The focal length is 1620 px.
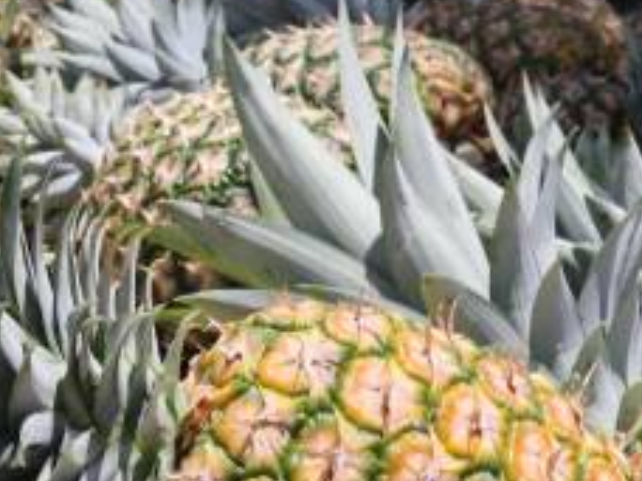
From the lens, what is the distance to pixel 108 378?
1.54 metres

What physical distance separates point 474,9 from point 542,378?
159 cm

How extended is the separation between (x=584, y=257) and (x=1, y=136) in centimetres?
105

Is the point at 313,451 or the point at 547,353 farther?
the point at 547,353

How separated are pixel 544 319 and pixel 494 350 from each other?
0.13 metres

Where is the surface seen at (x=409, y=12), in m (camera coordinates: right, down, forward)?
(0.18, -0.47, 3.33)

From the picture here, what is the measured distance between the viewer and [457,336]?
170 centimetres

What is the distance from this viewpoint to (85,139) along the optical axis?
2.63 m

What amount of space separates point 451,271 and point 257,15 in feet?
5.01

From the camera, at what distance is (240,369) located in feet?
5.23

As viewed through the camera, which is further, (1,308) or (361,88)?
(361,88)

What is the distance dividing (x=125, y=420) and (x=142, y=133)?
0.92 m

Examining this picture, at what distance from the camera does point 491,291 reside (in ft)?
6.12

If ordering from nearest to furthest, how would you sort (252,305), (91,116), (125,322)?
(125,322), (252,305), (91,116)

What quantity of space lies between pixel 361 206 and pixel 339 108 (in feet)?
2.45

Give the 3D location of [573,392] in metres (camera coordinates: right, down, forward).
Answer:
(0.28, 0.17, 1.79)

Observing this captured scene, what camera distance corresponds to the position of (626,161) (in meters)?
2.22

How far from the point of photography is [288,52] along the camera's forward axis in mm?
2765

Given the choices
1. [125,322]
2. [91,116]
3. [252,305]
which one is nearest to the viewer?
[125,322]

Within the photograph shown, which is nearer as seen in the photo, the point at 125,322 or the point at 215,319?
the point at 125,322

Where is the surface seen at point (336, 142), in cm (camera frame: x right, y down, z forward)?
(2, -14, 239)

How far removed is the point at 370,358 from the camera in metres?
1.58

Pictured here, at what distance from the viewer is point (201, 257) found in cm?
194
